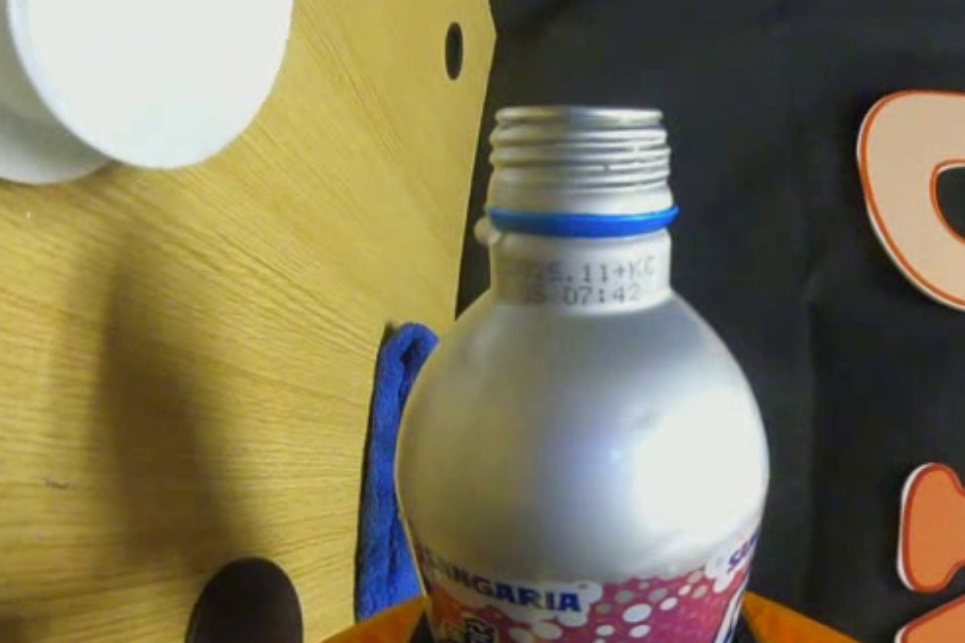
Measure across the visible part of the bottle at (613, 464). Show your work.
True size ~ 5.6 cm
Opposite edges: (397, 464), (767, 464)
Size in pixels = 767 - 397 = 370 px
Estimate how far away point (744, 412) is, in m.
0.092
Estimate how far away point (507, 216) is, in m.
0.086
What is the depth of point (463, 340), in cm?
9.3
